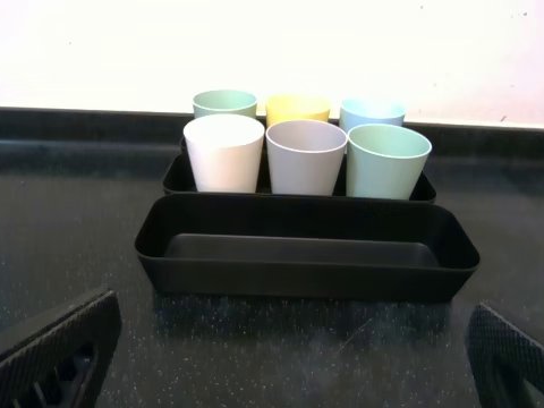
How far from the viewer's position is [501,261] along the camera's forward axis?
1.110ft

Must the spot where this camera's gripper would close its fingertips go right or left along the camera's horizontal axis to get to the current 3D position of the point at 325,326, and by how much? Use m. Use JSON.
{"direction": "right", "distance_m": 0.039}

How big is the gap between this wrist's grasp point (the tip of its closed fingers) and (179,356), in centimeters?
17.7

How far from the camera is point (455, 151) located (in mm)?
506

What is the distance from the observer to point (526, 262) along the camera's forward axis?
33.8 cm

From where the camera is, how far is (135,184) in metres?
0.442

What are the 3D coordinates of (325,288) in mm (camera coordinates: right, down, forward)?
(42, 66, 286)

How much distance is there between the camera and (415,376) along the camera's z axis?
24.0 centimetres

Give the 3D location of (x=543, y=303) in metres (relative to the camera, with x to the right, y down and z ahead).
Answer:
(0.221, 0.081, 0.295)

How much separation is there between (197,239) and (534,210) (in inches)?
14.95

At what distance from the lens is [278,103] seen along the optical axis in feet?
1.487

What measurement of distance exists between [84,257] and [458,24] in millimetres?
481

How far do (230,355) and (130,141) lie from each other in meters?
0.390

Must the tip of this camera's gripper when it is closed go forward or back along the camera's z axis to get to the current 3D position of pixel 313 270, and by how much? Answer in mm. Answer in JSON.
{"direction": "forward", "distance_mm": 176}

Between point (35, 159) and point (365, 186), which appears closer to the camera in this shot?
point (365, 186)

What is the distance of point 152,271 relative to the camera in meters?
0.275

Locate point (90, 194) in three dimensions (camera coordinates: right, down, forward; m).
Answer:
(-0.209, -0.011, 0.422)

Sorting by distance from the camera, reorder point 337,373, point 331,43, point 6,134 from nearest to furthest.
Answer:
point 337,373 < point 331,43 < point 6,134

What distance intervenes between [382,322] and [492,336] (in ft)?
0.694

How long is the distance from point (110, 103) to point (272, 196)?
331 mm

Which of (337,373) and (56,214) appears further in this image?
(56,214)

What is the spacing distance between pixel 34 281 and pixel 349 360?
10.20 inches

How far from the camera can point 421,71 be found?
46.7cm

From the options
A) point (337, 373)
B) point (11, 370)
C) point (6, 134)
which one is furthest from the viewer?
point (6, 134)

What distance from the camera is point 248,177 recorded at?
1.181 feet

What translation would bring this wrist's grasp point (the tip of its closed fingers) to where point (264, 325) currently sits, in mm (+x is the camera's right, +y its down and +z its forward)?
(-6, 54, 175)
